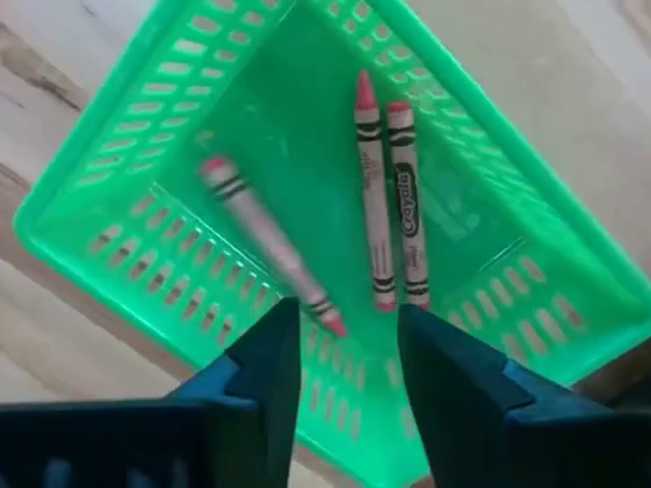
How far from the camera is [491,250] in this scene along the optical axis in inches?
6.95

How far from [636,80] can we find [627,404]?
0.451 ft

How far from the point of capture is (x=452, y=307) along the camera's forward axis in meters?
0.184

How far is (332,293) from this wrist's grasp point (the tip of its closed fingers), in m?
0.078

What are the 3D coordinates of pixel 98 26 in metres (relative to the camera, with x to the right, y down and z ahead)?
(-0.078, -0.075, 0.149)

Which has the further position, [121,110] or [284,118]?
[284,118]

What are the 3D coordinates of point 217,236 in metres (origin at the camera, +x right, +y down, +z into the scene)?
(-0.043, -0.003, 0.176)

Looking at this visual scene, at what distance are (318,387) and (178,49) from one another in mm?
122

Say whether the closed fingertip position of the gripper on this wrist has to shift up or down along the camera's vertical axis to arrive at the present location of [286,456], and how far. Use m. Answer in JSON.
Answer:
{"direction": "down", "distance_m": 0.022}

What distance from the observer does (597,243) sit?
11.3 centimetres

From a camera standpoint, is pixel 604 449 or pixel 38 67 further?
pixel 38 67

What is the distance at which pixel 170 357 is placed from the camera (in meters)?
0.210

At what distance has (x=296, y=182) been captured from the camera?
167mm

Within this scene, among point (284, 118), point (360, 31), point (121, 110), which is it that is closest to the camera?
point (121, 110)

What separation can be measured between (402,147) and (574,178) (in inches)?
2.68

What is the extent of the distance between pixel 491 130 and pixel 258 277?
4.30 inches

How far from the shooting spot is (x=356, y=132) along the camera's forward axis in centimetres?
15.4

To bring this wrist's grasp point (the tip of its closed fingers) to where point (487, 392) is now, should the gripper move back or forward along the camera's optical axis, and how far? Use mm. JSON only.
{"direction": "back", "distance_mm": 44}

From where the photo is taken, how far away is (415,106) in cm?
15.3

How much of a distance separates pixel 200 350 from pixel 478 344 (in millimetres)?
90

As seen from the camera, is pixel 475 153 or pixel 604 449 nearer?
pixel 604 449

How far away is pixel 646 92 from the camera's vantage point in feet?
0.498

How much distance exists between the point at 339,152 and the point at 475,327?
0.085 m

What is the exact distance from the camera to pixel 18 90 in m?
0.159

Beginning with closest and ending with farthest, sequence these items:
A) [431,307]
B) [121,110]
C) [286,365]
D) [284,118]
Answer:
[286,365]
[121,110]
[284,118]
[431,307]

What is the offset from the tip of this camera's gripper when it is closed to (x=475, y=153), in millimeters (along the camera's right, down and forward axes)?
(39, -48, 33)

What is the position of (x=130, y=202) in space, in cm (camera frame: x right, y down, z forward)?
(-6.9, -1.5, 15.5)
